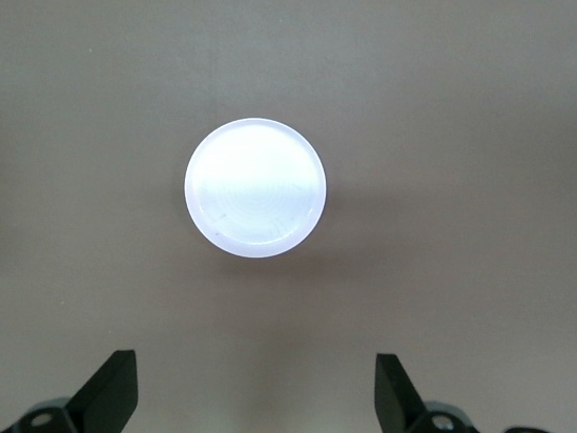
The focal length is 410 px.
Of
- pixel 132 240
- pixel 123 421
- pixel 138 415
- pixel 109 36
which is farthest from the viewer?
pixel 138 415

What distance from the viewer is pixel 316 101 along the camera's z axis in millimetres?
526

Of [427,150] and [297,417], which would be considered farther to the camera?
[297,417]

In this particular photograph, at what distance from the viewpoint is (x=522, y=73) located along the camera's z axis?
0.53 m

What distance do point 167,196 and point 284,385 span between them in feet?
1.09

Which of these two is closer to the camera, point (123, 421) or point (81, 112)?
point (123, 421)

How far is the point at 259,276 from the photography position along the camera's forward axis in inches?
22.78

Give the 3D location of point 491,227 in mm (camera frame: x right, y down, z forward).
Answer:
(285, 15, 571)

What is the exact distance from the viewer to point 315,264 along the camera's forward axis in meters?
0.58

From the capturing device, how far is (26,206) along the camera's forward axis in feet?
1.79

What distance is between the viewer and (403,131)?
1.765 ft

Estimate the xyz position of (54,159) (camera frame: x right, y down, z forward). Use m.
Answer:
(-0.311, -0.076, 0.533)

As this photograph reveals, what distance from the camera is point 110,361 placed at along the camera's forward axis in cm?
13.9

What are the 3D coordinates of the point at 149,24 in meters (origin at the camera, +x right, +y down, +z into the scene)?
(-0.172, -0.239, 0.500)

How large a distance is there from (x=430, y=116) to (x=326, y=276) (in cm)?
26.0

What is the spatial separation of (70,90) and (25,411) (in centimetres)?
48.8

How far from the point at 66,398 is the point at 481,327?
637 mm

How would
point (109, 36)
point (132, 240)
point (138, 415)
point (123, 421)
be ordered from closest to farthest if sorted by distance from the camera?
point (123, 421), point (109, 36), point (132, 240), point (138, 415)

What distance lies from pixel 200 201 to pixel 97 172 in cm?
14.3

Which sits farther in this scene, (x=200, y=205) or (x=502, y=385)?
(x=502, y=385)

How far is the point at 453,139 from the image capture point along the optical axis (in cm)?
54.2

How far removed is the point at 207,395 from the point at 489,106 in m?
0.58

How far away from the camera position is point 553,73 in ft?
1.73
